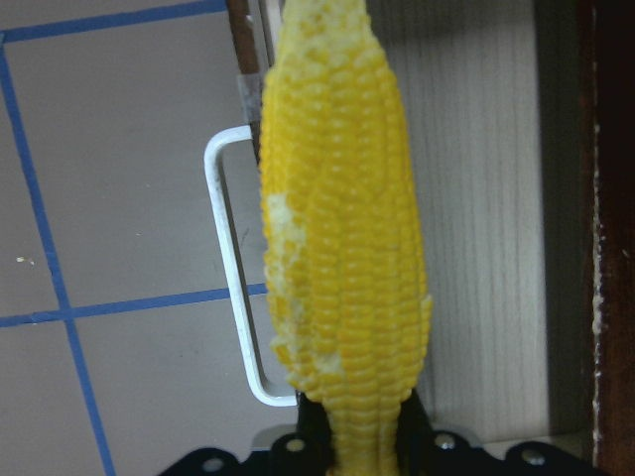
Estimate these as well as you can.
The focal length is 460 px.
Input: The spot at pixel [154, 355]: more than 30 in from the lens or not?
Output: no
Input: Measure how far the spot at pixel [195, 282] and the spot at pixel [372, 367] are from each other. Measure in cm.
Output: The spot at pixel [372, 367] lies at a distance from the spot at pixel [195, 282] of about 28.9 cm.
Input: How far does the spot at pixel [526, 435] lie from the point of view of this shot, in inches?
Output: The spot at pixel [526, 435] sits 9.6 in from the camera.
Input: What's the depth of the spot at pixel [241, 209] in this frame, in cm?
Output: Looking through the camera, the spot at pixel [241, 209] is about 37.9 cm away.
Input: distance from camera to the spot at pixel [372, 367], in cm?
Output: The camera sees the spot at pixel [372, 367] at a depth of 13.0 cm.
